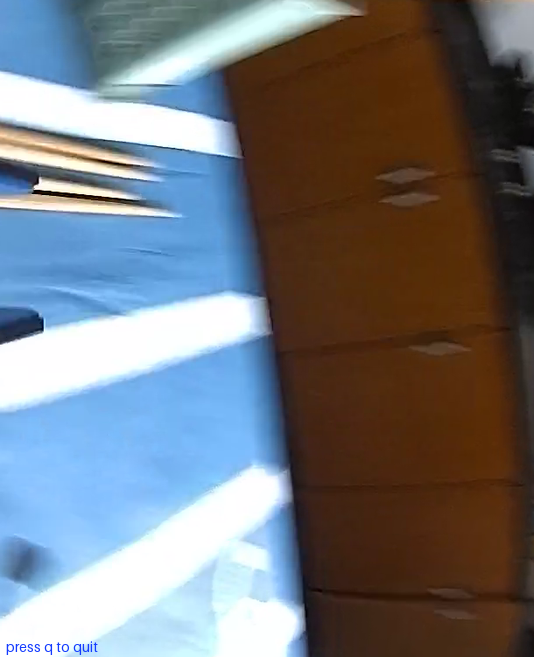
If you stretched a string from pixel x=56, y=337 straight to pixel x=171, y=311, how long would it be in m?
0.09 m.
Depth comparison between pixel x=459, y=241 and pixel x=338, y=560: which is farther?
Pixel x=338, y=560.
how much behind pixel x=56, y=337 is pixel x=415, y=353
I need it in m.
1.13 m.
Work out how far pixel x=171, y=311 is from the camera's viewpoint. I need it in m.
0.32 m.
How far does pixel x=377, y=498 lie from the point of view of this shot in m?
1.48 m.
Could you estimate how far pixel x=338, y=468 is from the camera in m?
1.53 m.
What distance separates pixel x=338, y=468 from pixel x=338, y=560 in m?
0.32 m.
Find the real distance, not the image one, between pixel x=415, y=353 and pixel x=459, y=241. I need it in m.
0.30 m.
